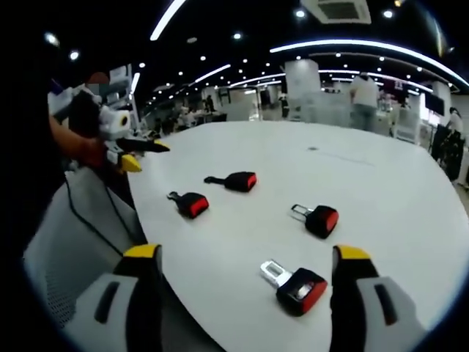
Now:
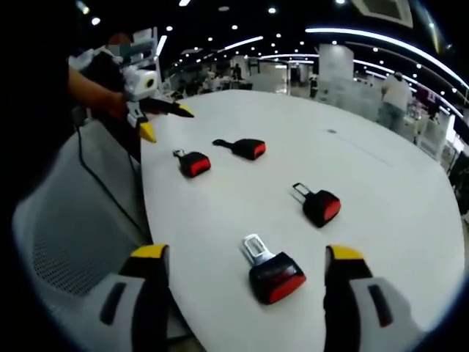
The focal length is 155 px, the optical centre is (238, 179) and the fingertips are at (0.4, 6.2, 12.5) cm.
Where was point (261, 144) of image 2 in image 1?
[252, 176]
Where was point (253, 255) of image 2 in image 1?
[275, 278]
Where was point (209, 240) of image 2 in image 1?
[228, 274]
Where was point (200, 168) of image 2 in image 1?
[199, 208]
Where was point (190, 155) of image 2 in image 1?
[185, 197]
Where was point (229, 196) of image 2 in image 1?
[235, 230]
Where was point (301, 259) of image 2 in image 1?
[317, 270]
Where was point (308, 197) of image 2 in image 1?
[308, 215]
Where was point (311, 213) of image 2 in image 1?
[313, 228]
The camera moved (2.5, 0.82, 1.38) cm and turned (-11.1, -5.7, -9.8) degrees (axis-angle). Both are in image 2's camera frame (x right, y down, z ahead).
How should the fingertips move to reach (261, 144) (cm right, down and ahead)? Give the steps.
Same point in image 1: (252, 176)
Lens distortion: small
Corrected for the turn = (252, 176) rotated by (11.1, 5.7, 9.8) degrees = (271, 149)
Shift in x = 271 - 261 = 10 px
Pixels from centre = 271 - 238 = 33 px
Depth = (focal length * move right - pixels from centre * move ahead) / shift = (155 * 2.5 - 33 * 1.38) / 10 = (387.5 - 45.54) / 10 = 341.96 / 10 = 34.2 cm
Right of the camera: about 5.0 cm
Down from the camera: about -7.9 cm
From the fingertips = (right, down, depth) - fingertips = (5.0, -7.9, 34.2) - (0.4, 6.2, 12.5) = (4.6, -14.1, 21.7) cm
Would the fingertips close on that exact spot? no
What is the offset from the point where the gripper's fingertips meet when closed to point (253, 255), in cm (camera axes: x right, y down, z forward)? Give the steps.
Same point in image 1: (275, 278)
Lens distortion: noticeable, but triangulation still works here
Corrected for the turn = (275, 278) rotated by (11.1, 5.7, 9.8) degrees = (273, 247)
Shift in x = 273 - 253 = 20 px
Pixels from centre = 273 - 238 = 35 px
Depth = (focal length * move right - pixels from centre * move ahead) / shift = (155 * 2.5 - 35 * 1.38) / 20 = (387.5 - 48.3) / 20 = 339.2 / 20 = 17.0 cm
Right of the camera: about 1.8 cm
Down from the camera: about 9.1 cm
From the fingertips = (right, down, depth) - fingertips = (1.8, 9.1, 17.0) - (0.4, 6.2, 12.5) = (1.4, 2.9, 4.5) cm
Would the fingertips close on that exact spot? no
